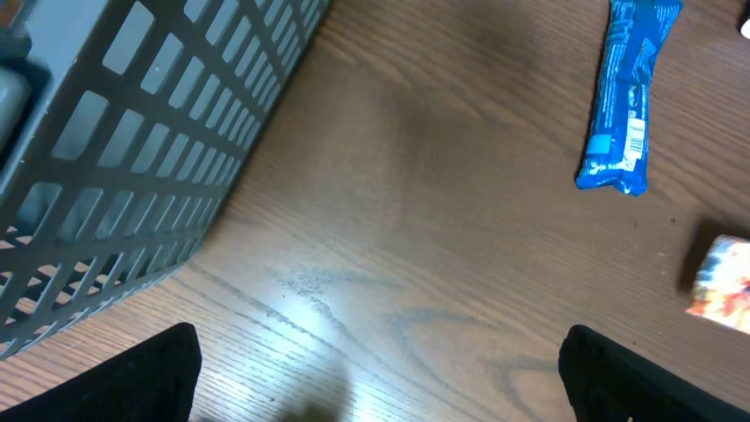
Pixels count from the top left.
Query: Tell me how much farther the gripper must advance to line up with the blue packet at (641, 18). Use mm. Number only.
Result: 330
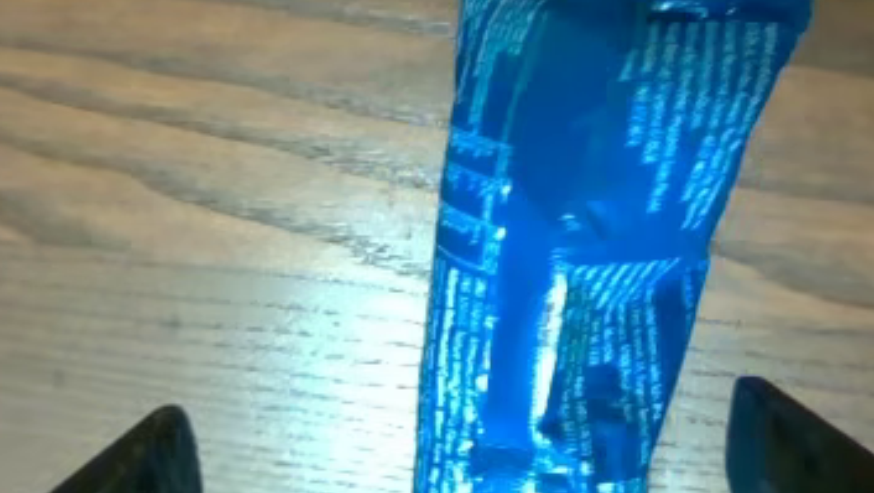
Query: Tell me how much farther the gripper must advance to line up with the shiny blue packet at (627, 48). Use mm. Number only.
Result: 42
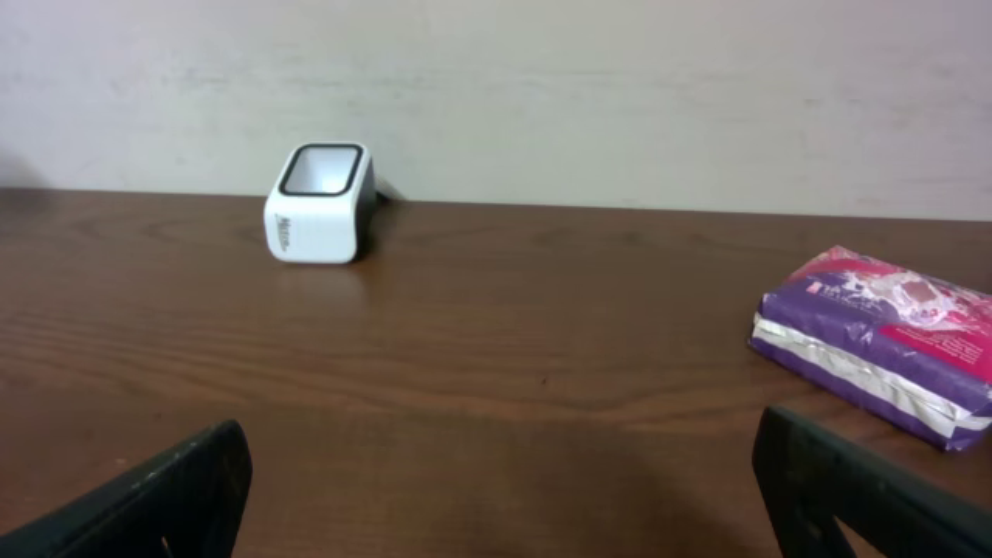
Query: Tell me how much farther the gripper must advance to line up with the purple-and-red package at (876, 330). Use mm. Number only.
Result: 199
